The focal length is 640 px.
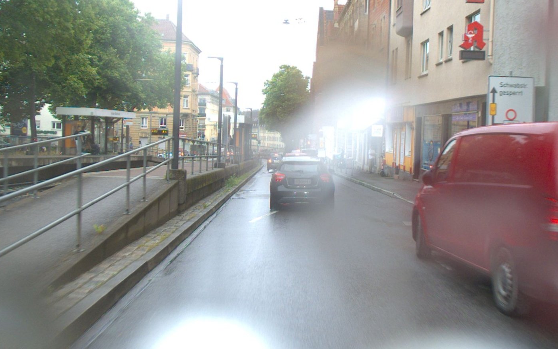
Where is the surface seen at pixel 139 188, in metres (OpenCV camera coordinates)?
(-2.66, 0.25, 12.33)

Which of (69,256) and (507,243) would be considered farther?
(69,256)

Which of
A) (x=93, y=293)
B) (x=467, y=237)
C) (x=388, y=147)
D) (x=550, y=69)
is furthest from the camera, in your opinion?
(x=388, y=147)

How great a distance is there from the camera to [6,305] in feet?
17.4

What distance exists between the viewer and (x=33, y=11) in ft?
93.9

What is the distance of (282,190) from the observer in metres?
16.6

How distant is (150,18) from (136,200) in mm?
65063

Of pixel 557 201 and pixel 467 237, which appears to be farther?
pixel 467 237

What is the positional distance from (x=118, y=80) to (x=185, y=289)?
56.6 metres

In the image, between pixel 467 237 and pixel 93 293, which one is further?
pixel 467 237

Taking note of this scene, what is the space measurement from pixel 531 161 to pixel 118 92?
6055 cm

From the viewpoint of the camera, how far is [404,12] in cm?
3231

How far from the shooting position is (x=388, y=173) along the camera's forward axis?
127 ft

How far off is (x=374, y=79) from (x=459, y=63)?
24.1m

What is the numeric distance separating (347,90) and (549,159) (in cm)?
6017

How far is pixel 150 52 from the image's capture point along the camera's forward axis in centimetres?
6717

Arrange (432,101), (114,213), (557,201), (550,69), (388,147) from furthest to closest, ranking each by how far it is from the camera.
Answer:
(388,147)
(432,101)
(550,69)
(114,213)
(557,201)

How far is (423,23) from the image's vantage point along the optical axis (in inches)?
1139

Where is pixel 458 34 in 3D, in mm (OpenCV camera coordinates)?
(6622, -4919, 23410)

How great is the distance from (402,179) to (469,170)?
2545 centimetres

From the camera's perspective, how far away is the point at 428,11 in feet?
92.3

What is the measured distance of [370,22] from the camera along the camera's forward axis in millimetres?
49181

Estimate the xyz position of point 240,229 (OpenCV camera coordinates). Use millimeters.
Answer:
(-743, 1024, 12621)
